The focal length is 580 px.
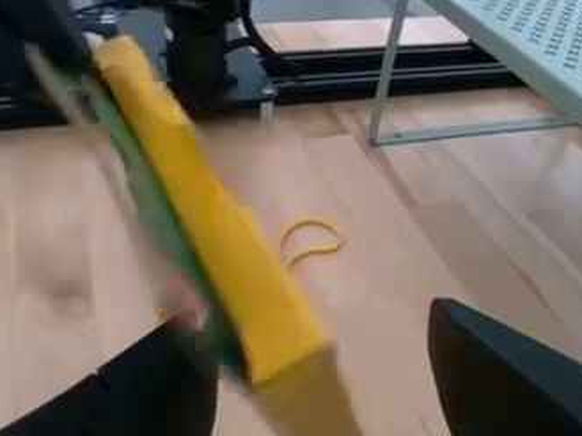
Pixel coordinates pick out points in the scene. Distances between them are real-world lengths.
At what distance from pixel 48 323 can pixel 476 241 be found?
299 mm

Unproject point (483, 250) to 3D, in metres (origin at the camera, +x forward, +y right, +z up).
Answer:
(0.424, 0.140, -0.024)

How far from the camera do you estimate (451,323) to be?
0.318 feet

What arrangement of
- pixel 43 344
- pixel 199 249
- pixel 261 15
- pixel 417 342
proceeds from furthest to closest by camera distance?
pixel 261 15 > pixel 417 342 > pixel 43 344 > pixel 199 249

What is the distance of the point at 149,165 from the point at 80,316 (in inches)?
11.83

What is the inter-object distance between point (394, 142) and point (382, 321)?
21.2cm

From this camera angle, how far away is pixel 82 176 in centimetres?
44.3

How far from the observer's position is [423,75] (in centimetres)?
59.8

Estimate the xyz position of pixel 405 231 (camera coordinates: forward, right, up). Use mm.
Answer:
(431, 85, -10)

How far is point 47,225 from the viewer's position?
398 millimetres

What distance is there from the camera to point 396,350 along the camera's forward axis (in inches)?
13.60

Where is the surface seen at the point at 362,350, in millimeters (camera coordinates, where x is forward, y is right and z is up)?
(343, 43, -79)

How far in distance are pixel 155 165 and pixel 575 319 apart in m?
0.380

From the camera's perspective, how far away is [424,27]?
0.710m

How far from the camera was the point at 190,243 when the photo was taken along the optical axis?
0.062m

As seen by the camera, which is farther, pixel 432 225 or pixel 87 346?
pixel 432 225

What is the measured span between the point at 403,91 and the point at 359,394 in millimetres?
366

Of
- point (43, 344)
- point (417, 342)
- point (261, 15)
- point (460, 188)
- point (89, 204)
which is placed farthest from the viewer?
point (261, 15)

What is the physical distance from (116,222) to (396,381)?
0.220m

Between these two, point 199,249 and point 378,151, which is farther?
point 378,151

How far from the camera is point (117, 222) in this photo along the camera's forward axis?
407mm

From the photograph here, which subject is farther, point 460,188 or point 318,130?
point 318,130

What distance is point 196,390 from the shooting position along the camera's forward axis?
82 millimetres
